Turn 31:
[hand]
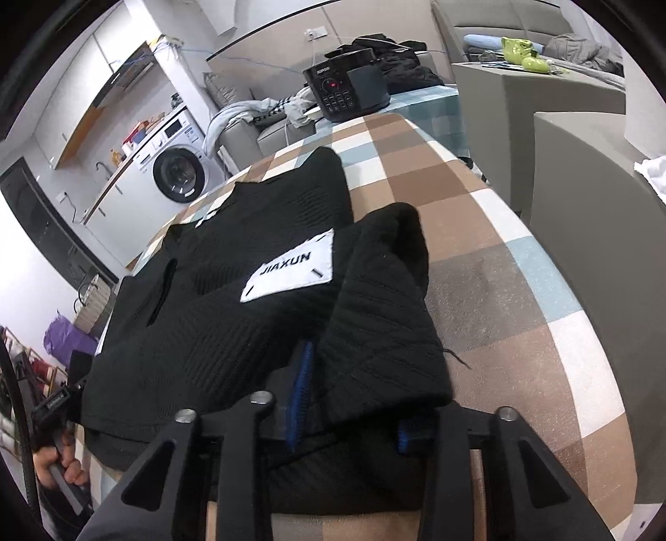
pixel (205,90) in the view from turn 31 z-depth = 1.34 m
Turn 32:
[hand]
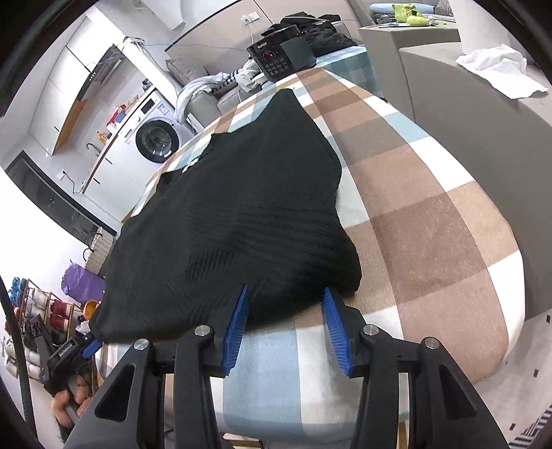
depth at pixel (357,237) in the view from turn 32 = 0.15 m
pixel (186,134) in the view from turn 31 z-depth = 1.46 m
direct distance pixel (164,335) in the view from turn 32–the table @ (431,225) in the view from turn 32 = 0.27 m
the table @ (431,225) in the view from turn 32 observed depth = 0.13 m
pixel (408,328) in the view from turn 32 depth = 0.10 m
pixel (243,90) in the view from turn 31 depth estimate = 1.59 m
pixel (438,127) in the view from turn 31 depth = 0.83 m
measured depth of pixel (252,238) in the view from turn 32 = 0.17 m
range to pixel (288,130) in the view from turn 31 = 1.41 m
